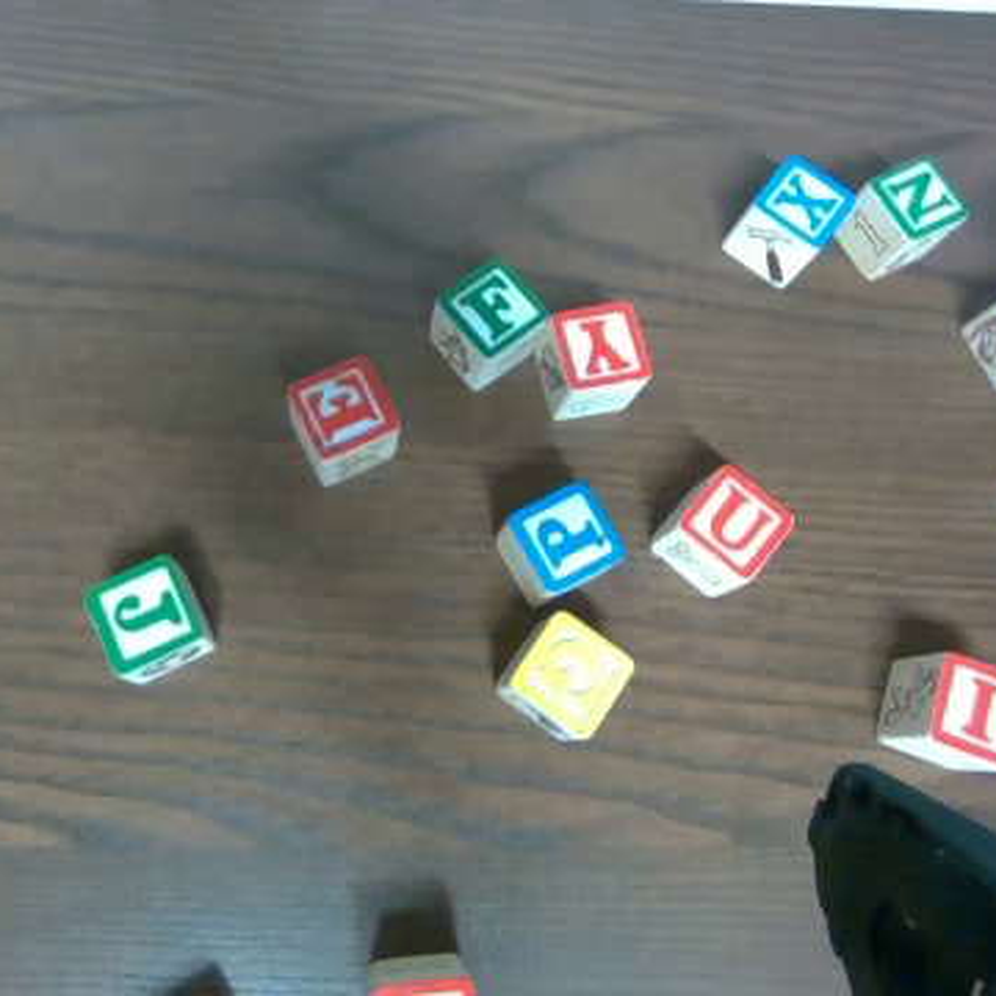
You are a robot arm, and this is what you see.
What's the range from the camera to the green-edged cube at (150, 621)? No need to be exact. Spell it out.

twenty-eight centimetres

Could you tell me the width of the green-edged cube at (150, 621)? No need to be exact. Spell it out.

three centimetres

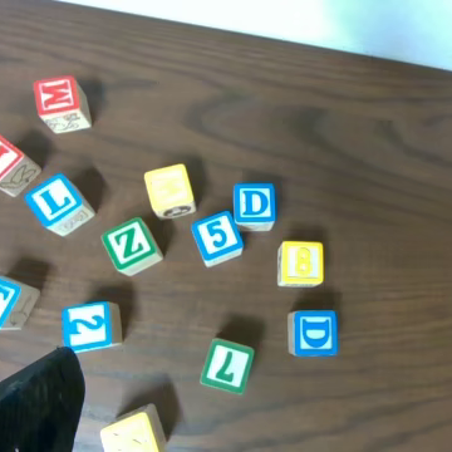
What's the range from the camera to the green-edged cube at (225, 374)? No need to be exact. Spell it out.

twenty-seven centimetres

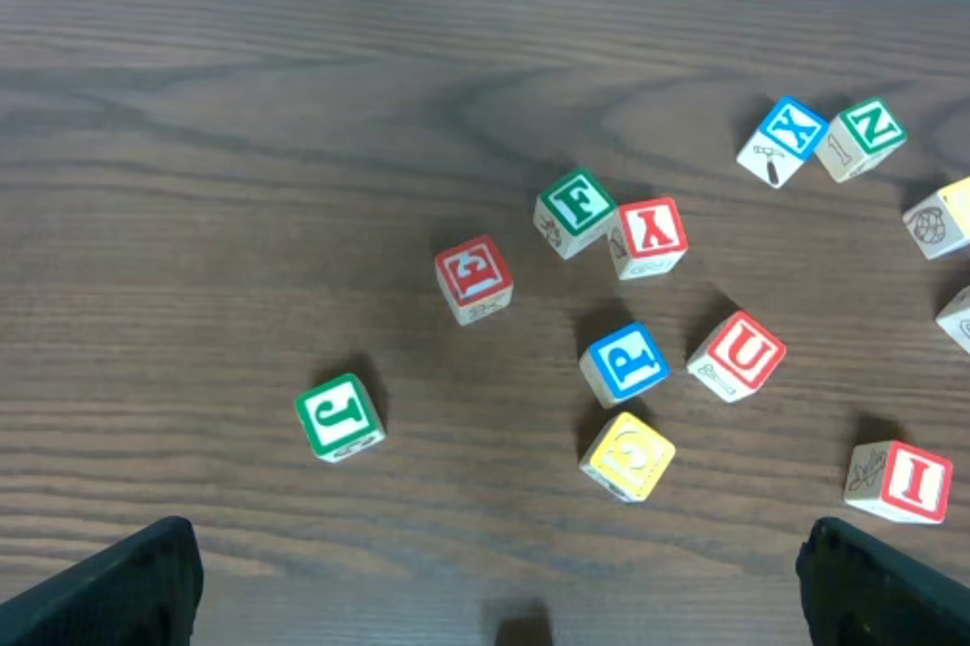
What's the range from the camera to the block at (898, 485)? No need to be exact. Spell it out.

twenty-eight centimetres

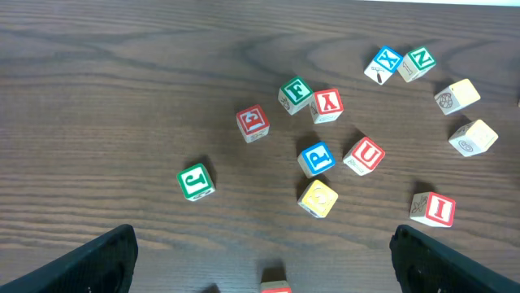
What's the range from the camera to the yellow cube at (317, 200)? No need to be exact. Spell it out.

twenty-eight centimetres

